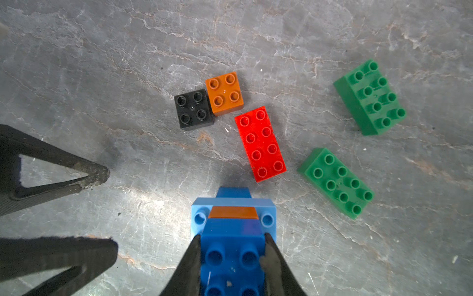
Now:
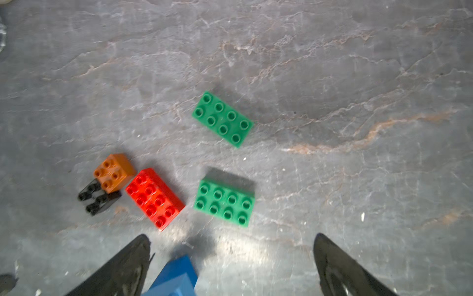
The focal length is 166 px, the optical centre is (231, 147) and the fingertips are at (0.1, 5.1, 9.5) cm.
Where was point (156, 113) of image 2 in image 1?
[291, 56]
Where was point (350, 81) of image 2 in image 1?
out of view
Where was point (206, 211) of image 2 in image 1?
[317, 183]
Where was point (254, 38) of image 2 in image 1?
[425, 36]
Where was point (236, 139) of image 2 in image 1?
[387, 124]
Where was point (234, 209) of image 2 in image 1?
[352, 195]
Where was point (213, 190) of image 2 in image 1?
[339, 164]
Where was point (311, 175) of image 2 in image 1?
[423, 196]
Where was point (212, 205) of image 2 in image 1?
[330, 180]
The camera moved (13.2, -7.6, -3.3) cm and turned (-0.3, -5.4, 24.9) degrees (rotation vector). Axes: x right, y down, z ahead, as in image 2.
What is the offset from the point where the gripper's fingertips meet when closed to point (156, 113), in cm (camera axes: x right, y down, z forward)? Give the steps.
In image 1: (291, 56)
Lens distortion: small
Corrected for the turn = (291, 56) rotated by (0.3, 5.4, -24.9) degrees = (263, 32)
Shift in x = 263 - 156 = 107 px
Pixels from centre = 263 - 231 = 32 px
Depth = (focal length × move right - pixels from centre × move ahead) / shift = (166 × 13.2 - 32 × (-3.3)) / 107 = (2191.2 - (-105.6)) / 107 = 2296.8 / 107 = 21.5 cm
Right of the camera ≈ -9.8 cm
Down from the camera ≈ -4.2 cm
From the fingertips = (right, down, depth) - fingertips = (-9.8, -4.2, 21.5) - (0.1, 5.1, 9.5) = (-9.9, -9.3, 12.0) cm
Would the fingertips close on that exact spot? no
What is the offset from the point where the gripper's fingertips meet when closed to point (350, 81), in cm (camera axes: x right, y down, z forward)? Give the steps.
In image 1: out of view, so can't triangulate
Depth ≈ 18.3 cm
Right of the camera ≈ 13.2 cm
Down from the camera ≈ -6.8 cm
From the fingertips = (right, down, depth) - fingertips = (13.2, -6.8, 18.3) - (0.1, 5.1, 9.5) = (13.1, -11.9, 8.8) cm
Would the fingertips close on that exact spot? no
